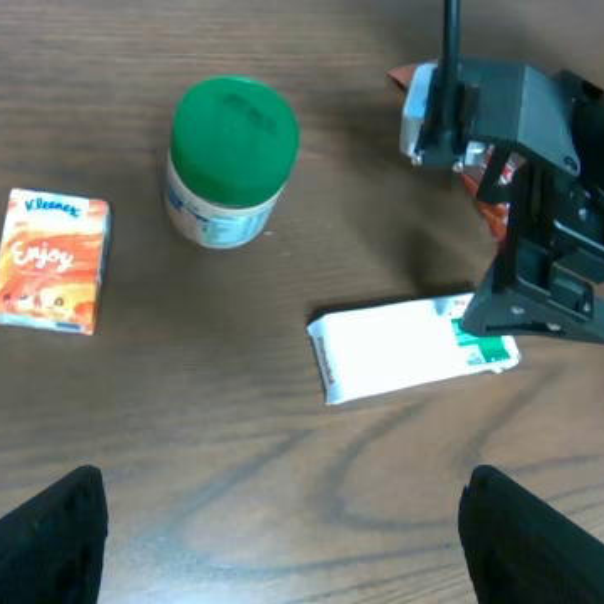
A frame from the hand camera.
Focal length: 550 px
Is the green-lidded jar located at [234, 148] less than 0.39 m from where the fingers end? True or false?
true
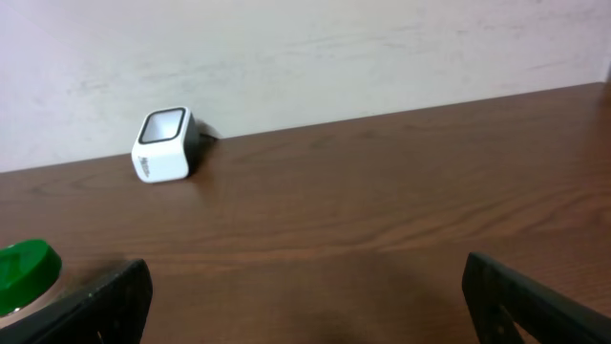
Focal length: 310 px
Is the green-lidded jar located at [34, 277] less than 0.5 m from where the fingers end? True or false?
true
